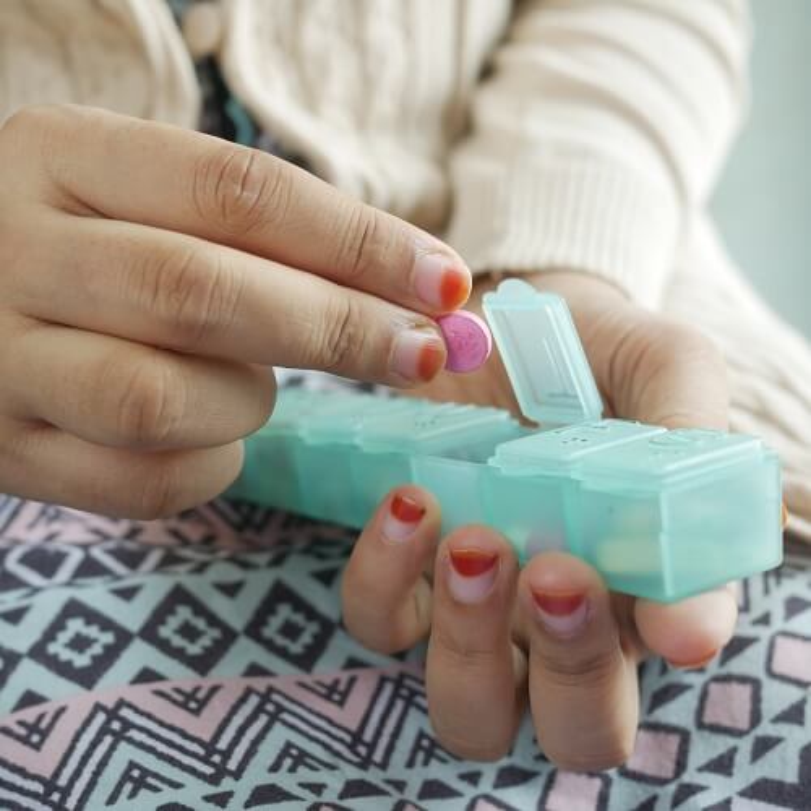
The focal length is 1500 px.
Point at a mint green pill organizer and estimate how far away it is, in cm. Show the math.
Position in the image: (534, 474)
Edges: (271, 420), (777, 508)
Size in the image = √((777 - 271)² + (508 - 420)²) = 514 px
Physical size ≈ 9.5 cm
Distance = focal length × physical size / size in the image = 1500 × 9.5 / 514 = 27.7 cm
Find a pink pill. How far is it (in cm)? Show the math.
Position in the image: (466, 341)
Edges: (458, 310), (472, 370)
Size in the image = √((472 - 458)² + (370 - 310)²) = 62 px
Physical size ≈ 1.2 cm
Distance = focal length × physical size / size in the image = 1500 × 1.2 / 62 = 29.0 cm
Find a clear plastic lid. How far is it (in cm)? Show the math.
Position in the image: (542, 354)
Edges: (505, 281), (578, 422)
Size in the image = √((578 - 505)² + (422 - 281)²) = 159 px
Physical size ≈ 3.2 cm
Distance = focal length × physical size / size in the image = 1500 × 3.2 / 159 = 30.2 cm
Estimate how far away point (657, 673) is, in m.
0.31
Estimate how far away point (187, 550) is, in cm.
34.0
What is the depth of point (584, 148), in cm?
42.8
